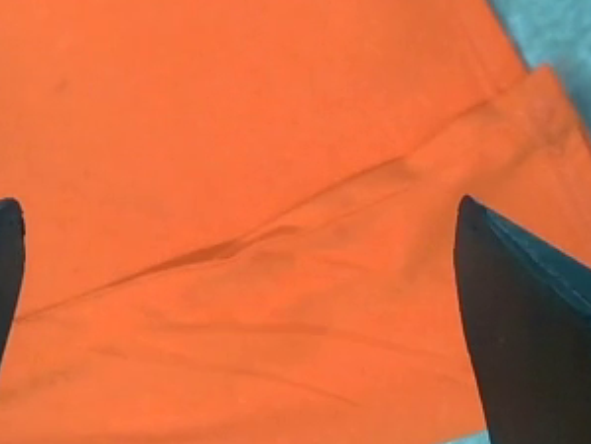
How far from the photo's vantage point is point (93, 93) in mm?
359

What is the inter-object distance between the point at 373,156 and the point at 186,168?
0.279 ft

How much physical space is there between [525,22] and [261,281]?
0.154 m

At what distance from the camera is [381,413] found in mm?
335

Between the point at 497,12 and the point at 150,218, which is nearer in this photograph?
the point at 497,12

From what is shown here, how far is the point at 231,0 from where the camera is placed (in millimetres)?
336

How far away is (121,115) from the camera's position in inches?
13.99

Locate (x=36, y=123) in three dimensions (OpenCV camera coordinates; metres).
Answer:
(-0.126, -0.048, 0.368)

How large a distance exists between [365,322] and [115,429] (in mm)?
130

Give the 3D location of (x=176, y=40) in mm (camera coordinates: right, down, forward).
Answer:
(-54, -83, 345)

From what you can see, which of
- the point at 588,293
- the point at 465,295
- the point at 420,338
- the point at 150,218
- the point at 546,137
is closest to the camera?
the point at 588,293

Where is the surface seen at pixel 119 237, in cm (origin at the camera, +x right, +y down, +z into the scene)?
(-8.2, 0.7, 36.0)

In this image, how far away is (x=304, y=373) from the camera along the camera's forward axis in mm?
342

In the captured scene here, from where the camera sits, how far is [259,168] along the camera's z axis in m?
0.339

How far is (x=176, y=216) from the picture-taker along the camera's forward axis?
351 millimetres

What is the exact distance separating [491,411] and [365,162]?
0.202 metres

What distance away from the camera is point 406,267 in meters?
0.324

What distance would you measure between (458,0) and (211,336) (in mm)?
179

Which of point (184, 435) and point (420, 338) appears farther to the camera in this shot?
point (184, 435)

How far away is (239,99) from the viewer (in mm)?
339

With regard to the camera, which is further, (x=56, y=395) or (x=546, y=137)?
(x=56, y=395)

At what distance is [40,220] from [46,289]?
3.3 cm

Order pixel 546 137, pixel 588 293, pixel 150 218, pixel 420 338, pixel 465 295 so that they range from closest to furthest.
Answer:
pixel 588 293
pixel 465 295
pixel 546 137
pixel 420 338
pixel 150 218
